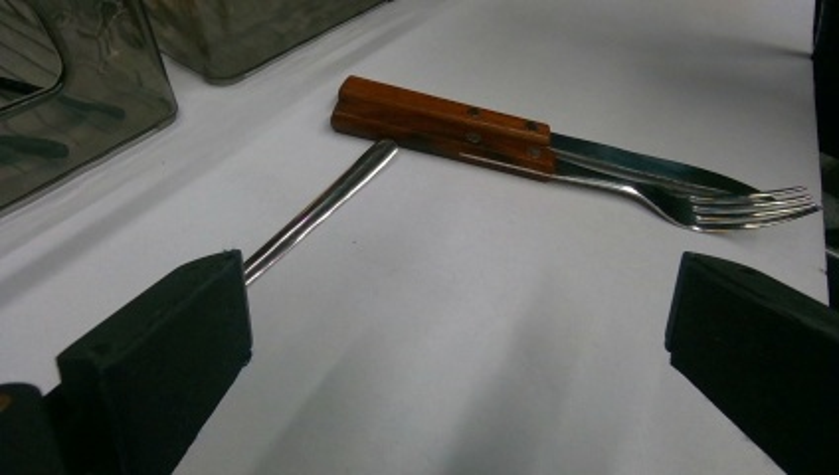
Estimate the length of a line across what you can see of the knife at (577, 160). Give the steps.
True size ≈ 16.9 cm
Endpoints: (339, 101), (713, 195)
Size in pixels = √((713 − 339)² + (195 − 101)²) = 386 px
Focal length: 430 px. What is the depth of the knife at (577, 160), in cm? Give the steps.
Distance from the camera = focal length × true size ÷ size in pixels = 430 × 16.9 ÷ 386 = 18.8 cm
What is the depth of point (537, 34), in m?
0.28
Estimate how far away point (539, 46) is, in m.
0.27
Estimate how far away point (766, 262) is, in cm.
17.3
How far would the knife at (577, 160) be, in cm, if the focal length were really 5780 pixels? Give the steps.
Distance from the camera = focal length × true size ÷ size in pixels = 5780 × 16.9 ÷ 386 = 253.1 cm
